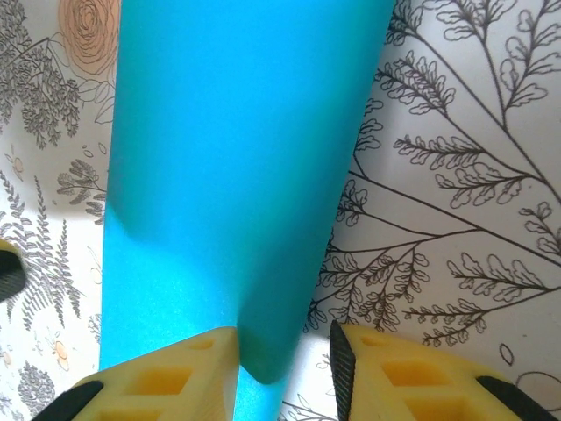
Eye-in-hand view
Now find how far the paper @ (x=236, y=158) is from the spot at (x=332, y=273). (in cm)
Around 4.0 centimeters
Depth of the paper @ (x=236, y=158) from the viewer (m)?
Around 0.084 meters
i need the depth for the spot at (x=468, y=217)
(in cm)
Around 7.4 centimeters
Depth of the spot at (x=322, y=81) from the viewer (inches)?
Around 2.8 inches
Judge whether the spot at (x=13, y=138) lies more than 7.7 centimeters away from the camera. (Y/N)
Y
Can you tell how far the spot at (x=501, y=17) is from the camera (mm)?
Around 64 millimeters
